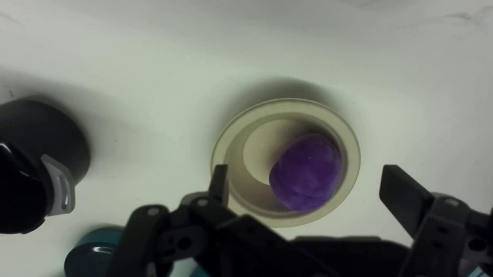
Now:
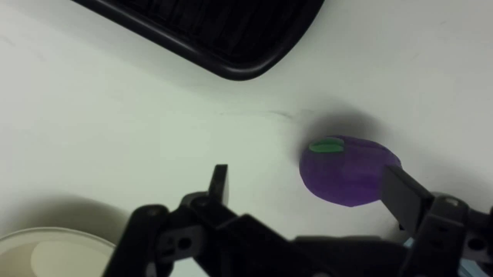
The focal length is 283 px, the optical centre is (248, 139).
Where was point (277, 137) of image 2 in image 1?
[455, 43]
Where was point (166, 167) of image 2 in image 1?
[344, 92]
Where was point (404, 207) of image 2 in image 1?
on the gripper
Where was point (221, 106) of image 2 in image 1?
[399, 20]
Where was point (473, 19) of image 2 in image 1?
out of view
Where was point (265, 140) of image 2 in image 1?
[442, 48]
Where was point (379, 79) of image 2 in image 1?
out of view
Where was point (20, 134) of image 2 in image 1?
[224, 79]
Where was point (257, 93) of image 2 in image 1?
out of view
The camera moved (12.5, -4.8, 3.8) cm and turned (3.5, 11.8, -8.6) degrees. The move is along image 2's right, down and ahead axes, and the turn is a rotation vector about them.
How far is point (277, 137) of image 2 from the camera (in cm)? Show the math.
Same point in image 1: (455, 43)
Lens distortion: small
With the camera's turn undone = (455, 43) rotated by (-3.5, -11.8, 8.6) degrees = (383, 95)
Shift in x = 383 - 277 = 106 px
Pixels from centre = 383 - 248 = 135 px
Depth = (focal length · move right - pixels from centre · move ahead) / shift = (283 · 12.5 - 135 · 3.8) / 106 = (3537.5 - 513) / 106 = 3024.5 / 106 = 28.5 cm
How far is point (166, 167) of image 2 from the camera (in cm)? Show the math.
Same point in image 1: (344, 92)
Lens distortion: small
With the camera's turn undone = (344, 92) rotated by (-3.5, -11.8, 8.6) degrees = (286, 121)
Shift in x = 286 - 166 = 120 px
Pixels from centre = 286 - 248 = 38 px
Depth = (focal length · move right - pixels from centre · move ahead) / shift = (283 · 12.5 - 38 · 3.8) / 120 = (3537.5 - 144.4) / 120 = 3393.1 / 120 = 28.3 cm
